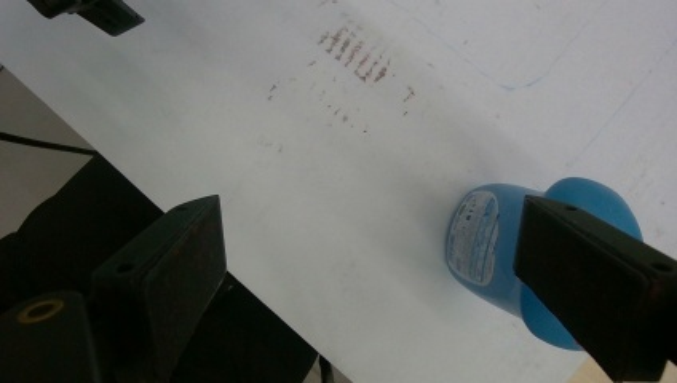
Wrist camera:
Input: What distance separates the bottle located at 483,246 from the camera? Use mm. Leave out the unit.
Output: 235
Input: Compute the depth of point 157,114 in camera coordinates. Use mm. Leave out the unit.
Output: 346
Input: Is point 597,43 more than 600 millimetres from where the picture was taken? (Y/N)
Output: N
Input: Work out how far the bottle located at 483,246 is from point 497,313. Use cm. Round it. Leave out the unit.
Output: 12
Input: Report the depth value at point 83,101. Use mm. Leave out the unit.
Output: 352
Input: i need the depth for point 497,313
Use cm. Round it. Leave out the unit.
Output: 32
